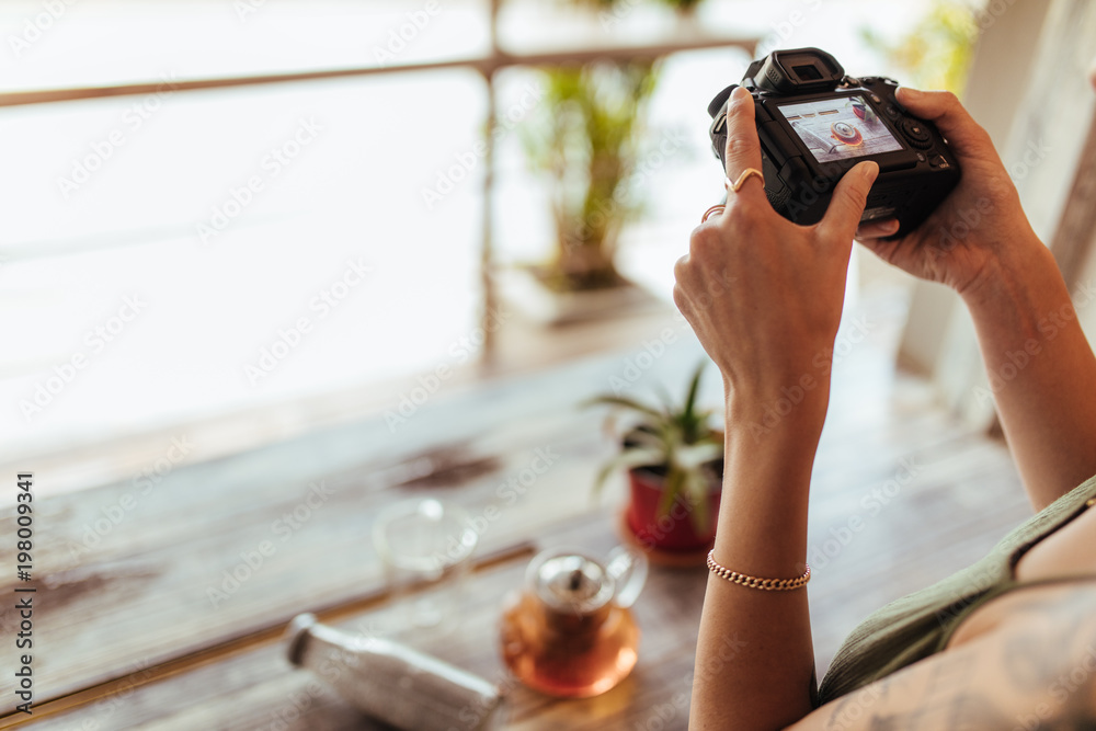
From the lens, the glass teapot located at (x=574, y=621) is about eighty-four centimetres away.
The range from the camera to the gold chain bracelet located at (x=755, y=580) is sixty-four centimetres.
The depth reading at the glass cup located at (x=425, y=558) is ninety centimetres.
